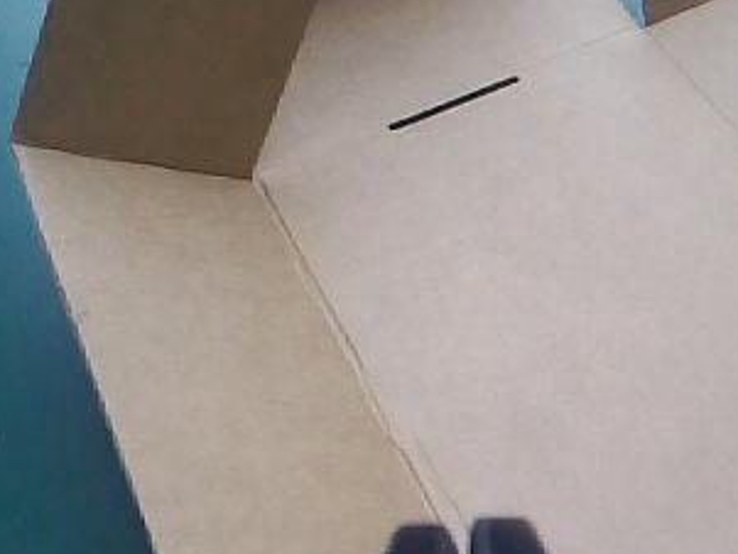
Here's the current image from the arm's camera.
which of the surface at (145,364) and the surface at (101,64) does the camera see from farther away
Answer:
the surface at (101,64)
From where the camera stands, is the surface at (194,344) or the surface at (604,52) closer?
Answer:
the surface at (194,344)
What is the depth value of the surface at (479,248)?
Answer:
approx. 44.7 cm
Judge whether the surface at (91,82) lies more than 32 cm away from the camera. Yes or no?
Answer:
yes
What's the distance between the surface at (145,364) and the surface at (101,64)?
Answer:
approx. 12.0 cm
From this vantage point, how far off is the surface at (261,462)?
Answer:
approx. 36.3 cm
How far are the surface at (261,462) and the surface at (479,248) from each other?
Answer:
approx. 12.9 cm
